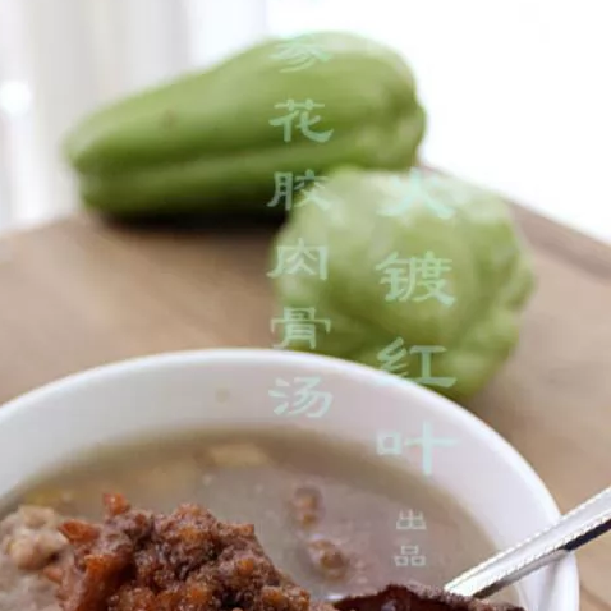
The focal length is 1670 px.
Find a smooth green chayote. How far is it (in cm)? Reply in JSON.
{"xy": [248, 127], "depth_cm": 49.3}
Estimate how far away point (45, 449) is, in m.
0.370
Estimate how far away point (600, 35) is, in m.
0.678
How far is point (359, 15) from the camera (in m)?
0.580
